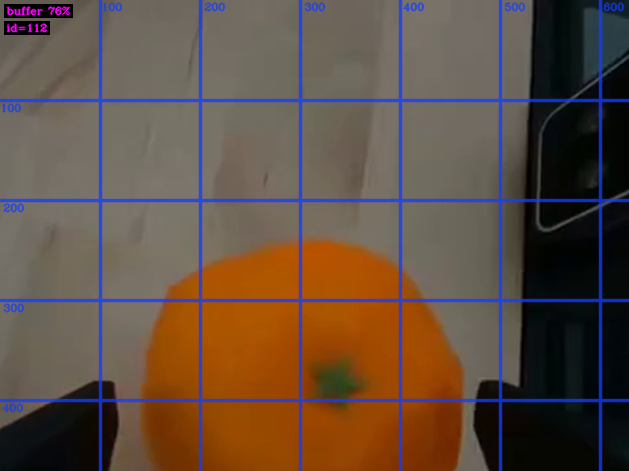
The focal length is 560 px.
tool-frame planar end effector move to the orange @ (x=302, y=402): 0.1cm to the left; 0.2cm up
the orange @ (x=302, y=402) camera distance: 10.8cm
